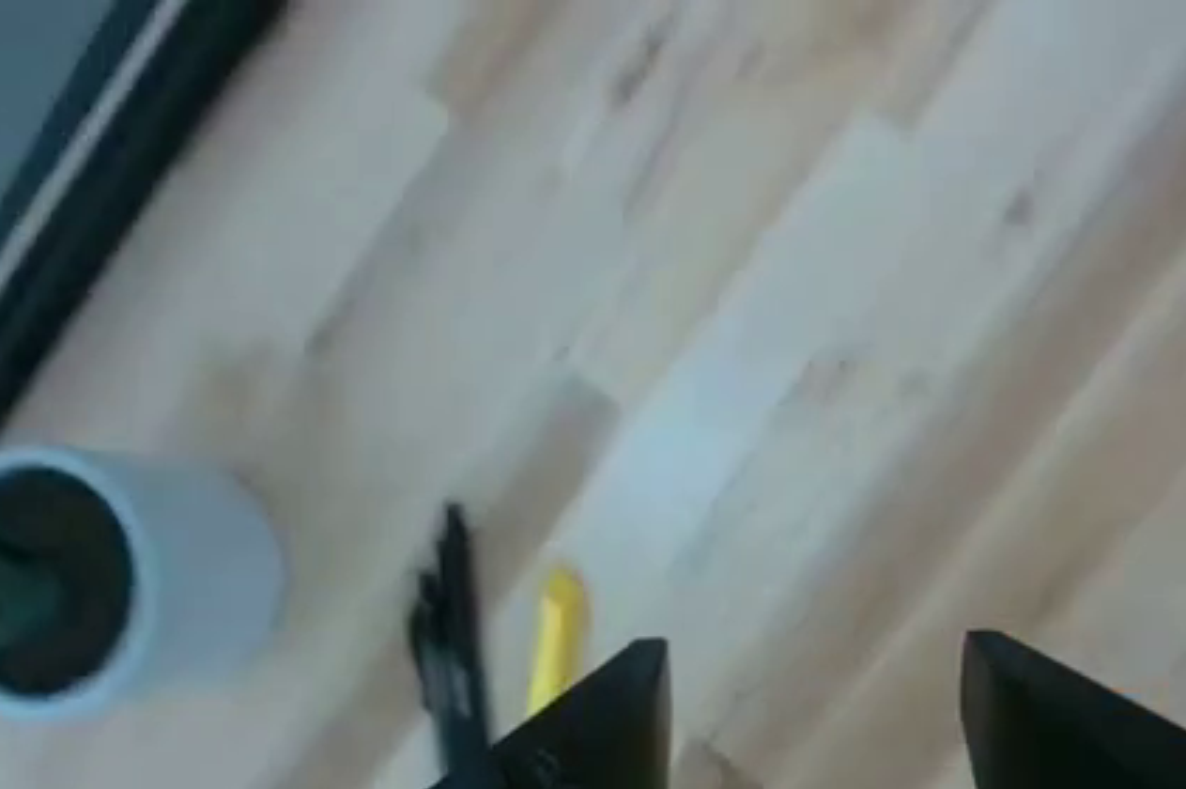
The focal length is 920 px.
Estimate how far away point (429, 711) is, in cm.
36.8
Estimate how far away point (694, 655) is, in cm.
35.4
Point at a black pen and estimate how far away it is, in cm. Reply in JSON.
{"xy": [443, 635], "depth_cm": 36.3}
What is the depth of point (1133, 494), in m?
0.33
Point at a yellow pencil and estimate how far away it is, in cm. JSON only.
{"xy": [556, 635], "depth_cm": 35.4}
